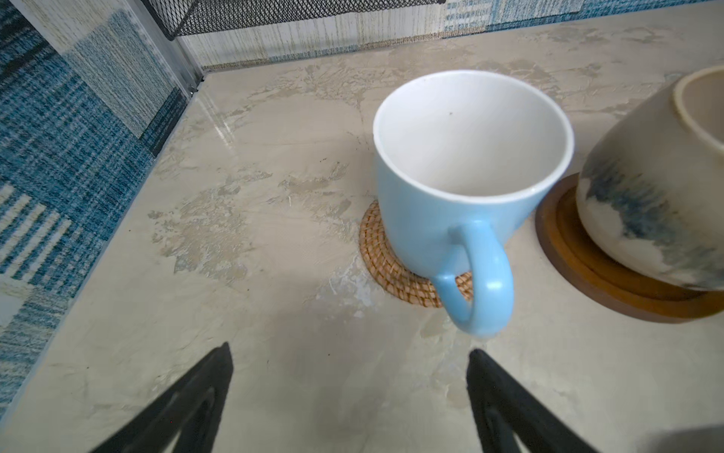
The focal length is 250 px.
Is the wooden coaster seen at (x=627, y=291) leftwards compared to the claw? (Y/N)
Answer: N.
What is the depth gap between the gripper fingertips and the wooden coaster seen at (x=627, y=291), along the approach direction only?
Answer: Estimated 5.9 cm.
